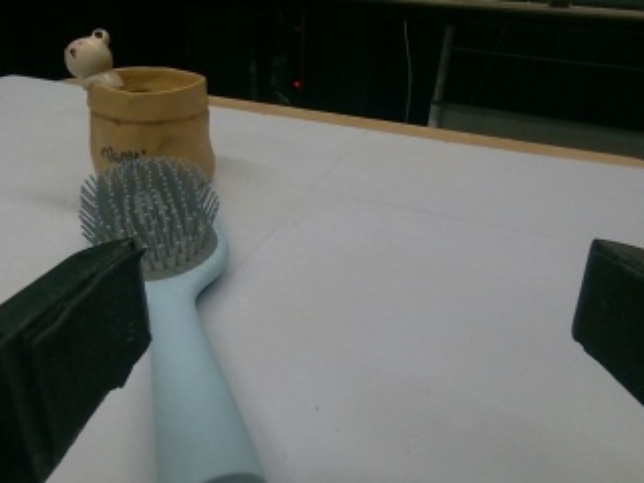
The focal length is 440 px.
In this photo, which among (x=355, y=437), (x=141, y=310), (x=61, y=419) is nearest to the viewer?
(x=61, y=419)

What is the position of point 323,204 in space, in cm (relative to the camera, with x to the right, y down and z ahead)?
(0.1, -2.6, 31.1)

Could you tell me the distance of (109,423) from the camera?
163 mm

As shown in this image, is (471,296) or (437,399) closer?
(437,399)

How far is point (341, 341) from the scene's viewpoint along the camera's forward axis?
201 millimetres

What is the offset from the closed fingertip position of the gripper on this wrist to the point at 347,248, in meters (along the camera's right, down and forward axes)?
(0.006, -0.002, 0.153)

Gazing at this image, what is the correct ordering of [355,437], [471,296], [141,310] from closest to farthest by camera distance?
[141,310]
[355,437]
[471,296]

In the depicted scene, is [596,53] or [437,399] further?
[596,53]

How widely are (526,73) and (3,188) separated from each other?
161.9 cm

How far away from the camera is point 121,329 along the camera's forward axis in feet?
0.258

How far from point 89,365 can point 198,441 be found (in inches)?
3.13

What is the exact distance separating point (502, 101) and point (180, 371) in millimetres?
1684

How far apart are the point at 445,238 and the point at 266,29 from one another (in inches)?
73.32

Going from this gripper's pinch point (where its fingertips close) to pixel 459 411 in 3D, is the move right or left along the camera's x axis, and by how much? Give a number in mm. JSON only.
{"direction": "right", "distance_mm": 45}

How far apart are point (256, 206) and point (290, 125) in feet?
0.597

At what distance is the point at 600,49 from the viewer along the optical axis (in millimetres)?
1395

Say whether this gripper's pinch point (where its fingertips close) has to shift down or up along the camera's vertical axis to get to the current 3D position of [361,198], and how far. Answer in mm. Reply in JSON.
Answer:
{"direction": "up", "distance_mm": 38}

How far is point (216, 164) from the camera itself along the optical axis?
0.368 m

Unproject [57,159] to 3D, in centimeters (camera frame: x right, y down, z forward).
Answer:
(-22.3, -6.9, 36.7)

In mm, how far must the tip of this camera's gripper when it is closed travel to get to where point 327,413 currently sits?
83

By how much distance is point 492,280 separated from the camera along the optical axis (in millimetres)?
241

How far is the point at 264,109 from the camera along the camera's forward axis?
0.528 m

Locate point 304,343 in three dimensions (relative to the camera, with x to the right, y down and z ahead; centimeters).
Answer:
(-0.8, 4.6, 20.0)

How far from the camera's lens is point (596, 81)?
56.61 inches

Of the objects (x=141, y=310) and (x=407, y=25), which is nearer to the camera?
(x=141, y=310)

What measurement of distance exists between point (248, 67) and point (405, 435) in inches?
64.57

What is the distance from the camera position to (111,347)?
2.99 inches
